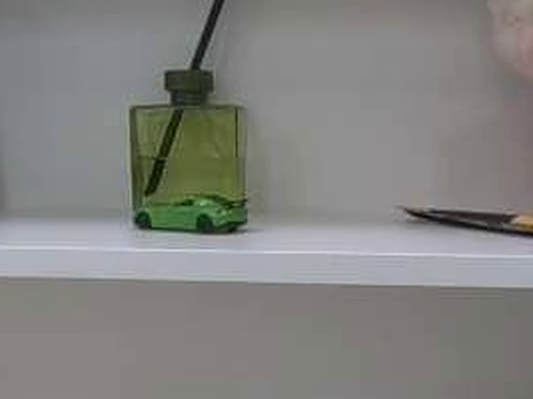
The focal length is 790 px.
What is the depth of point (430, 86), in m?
0.644
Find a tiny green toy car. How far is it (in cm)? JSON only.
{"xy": [206, 212], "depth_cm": 50.9}
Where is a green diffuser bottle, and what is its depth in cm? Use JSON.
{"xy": [188, 138], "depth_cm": 63.3}
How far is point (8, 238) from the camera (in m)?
0.495
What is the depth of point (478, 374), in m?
0.678
